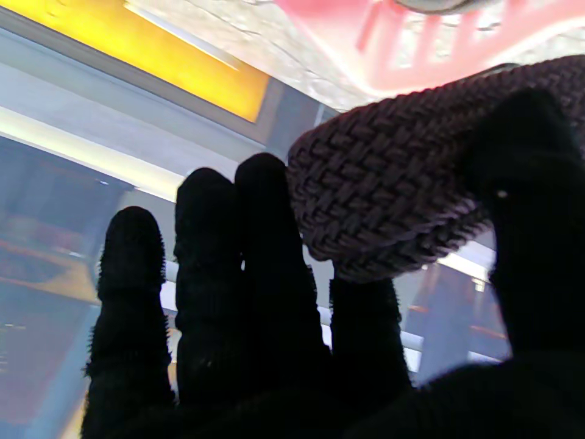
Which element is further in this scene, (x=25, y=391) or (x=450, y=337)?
(x=450, y=337)

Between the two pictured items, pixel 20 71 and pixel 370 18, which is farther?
pixel 20 71

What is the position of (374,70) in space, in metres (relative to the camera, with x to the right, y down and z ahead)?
(0.047, -0.087, 0.195)

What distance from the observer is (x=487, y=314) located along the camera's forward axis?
0.493 metres

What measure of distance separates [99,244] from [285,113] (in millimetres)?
249

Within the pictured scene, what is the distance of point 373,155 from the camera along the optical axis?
8.2 cm

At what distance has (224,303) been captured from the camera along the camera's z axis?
0.098 m

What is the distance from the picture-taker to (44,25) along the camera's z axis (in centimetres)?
29.8

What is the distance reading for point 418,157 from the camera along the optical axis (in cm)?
8.0

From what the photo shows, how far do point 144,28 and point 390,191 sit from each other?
362 millimetres

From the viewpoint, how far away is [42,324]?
284 millimetres

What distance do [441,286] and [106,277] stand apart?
449 millimetres

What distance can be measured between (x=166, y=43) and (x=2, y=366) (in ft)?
1.109

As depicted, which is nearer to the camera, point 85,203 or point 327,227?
point 327,227

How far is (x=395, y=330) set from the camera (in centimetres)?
12.0

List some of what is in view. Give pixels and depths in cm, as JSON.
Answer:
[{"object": "pink storage box", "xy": [426, 61], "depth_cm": 18.6}, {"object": "rolled dark woven belt", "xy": [439, 158], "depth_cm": 8.0}]

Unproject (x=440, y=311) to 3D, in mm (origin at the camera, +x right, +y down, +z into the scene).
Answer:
(200, 125, 458)

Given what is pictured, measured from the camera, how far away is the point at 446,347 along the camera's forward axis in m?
0.454
